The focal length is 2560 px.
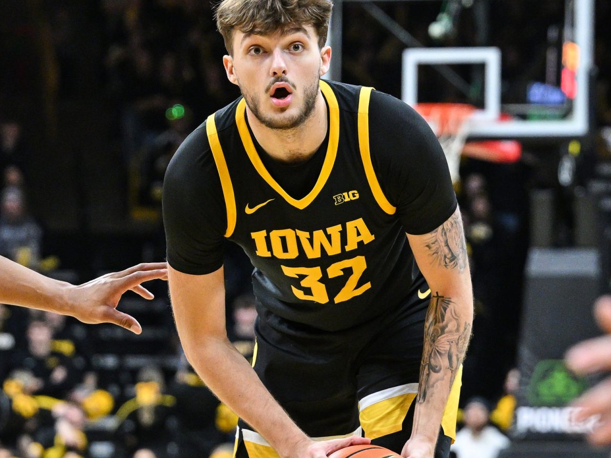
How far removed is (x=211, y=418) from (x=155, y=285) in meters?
8.75

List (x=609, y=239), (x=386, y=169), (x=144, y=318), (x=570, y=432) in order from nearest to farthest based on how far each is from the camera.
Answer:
(x=386, y=169), (x=570, y=432), (x=609, y=239), (x=144, y=318)

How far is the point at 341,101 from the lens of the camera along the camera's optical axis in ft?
29.2

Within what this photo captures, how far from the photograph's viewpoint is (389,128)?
28.6 feet

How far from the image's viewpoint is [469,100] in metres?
24.0

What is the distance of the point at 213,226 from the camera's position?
878 centimetres

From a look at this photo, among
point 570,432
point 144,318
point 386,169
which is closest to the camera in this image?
point 386,169

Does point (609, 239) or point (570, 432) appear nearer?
point (570, 432)

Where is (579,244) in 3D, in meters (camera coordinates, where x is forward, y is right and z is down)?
(23.40, 2.50, 0.14)

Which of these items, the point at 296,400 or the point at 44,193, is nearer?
the point at 296,400

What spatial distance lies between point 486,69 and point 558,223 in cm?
194

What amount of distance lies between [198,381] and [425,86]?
3.59m

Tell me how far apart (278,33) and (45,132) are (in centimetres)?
2763

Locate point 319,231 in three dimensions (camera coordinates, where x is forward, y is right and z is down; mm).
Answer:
(8829, 47, 7)

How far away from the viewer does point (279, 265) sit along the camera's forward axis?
9050 millimetres

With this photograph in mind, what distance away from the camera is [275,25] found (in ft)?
27.9

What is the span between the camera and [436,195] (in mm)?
8647

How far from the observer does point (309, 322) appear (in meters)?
9.31

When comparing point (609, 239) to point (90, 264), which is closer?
point (609, 239)

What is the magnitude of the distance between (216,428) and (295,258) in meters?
15.4

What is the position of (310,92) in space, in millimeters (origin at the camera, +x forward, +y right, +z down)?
(8535, 17, -456)

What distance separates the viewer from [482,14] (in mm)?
24178

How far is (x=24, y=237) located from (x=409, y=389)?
21.4 metres
